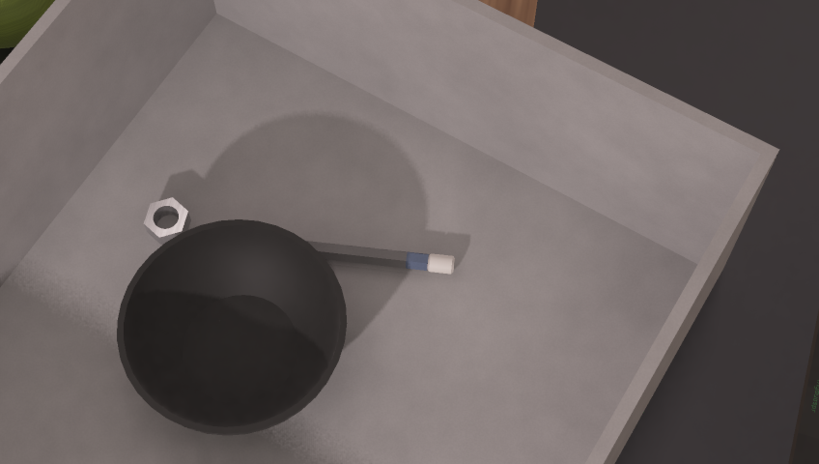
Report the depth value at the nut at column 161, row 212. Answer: About 27.5 inches from the camera.
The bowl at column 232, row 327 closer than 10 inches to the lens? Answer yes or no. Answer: no
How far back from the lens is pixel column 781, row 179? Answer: Roughly 28.1 inches.
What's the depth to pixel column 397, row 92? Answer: That's 28.1 inches.
